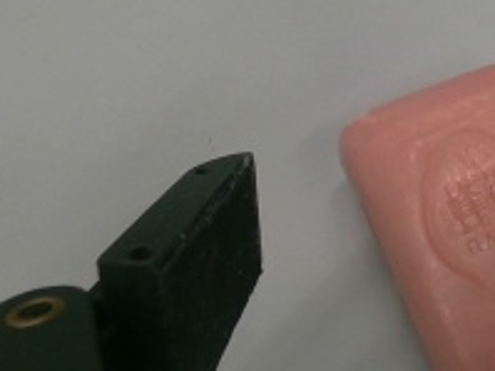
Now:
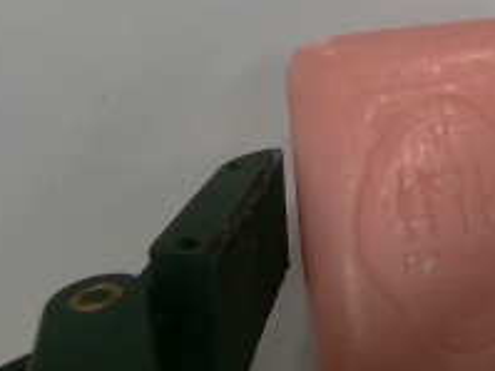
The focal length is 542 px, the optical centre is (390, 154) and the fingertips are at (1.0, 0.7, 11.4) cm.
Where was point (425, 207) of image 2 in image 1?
[470, 207]
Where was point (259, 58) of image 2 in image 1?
[313, 136]
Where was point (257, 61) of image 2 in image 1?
[311, 138]
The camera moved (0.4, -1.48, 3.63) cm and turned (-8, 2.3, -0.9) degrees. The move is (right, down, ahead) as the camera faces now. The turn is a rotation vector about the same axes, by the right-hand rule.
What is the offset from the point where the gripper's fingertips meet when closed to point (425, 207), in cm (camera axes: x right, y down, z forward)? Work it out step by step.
Match in image 1: (470, 207)
Lens distortion: small
Corrected for the turn = (470, 207) rotated by (8, -2.3, 0.9) degrees = (447, 132)
Parallax in y = 132 − 207 = -75 px
Pixels from centre = 132 − 154 = -22 px
Depth = (focal length × move down − pixels from centre × move ahead) / parallax = (542 × (-1.48) − (-22) × 3.63) / (-75) = (-802.16 − (-79.86)) / (-75) = -722.3 / (-75) = 9.6 cm
Right of the camera = (x − centre x) × depth / focal length = (425 − 390) × 9.6 / 542 = 0.6 cm
Down from the camera = (y − centre y) × depth / focal length = (207 − 154) × 9.6 / 542 = 0.9 cm
Offset = (right, down, depth) − fingertips = (0.6, 0.9, 9.6) − (1.0, 0.7, 11.4) = (-0.4, 0.2, -1.8) cm
Is that point where the fingertips would close? yes
